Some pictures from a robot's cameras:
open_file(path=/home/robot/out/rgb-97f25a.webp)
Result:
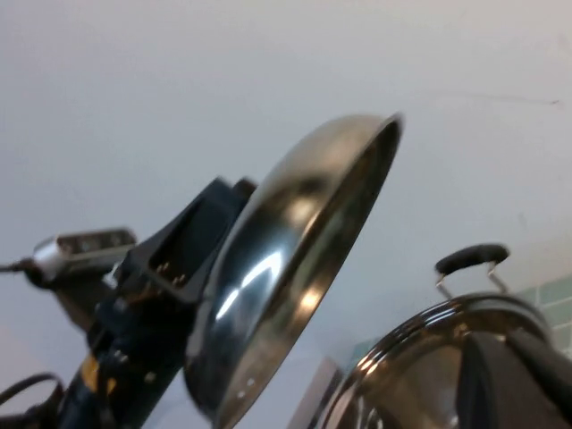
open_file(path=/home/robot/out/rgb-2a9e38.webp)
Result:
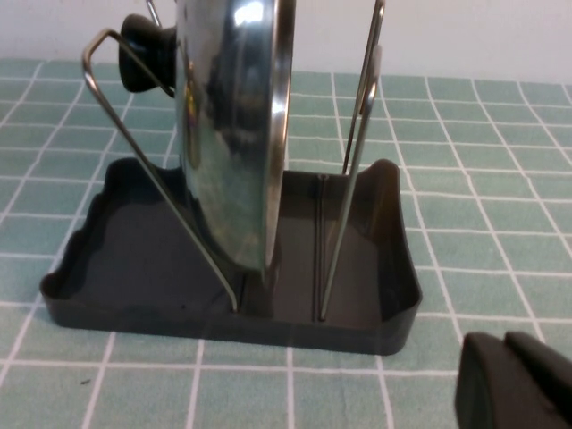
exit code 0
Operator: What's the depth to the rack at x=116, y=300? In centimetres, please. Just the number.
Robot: 40.9
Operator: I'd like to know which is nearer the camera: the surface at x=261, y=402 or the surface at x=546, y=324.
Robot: surface at x=261, y=402
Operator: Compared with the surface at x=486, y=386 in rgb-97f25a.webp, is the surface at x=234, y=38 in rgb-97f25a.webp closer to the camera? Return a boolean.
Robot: False
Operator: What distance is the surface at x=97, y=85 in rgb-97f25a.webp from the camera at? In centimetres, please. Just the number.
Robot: 71.0
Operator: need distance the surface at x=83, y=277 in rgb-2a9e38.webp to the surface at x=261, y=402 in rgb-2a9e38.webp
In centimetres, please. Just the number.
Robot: 17.3
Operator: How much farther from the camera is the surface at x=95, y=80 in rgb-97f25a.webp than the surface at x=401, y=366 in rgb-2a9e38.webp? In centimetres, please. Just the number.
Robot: 32.9
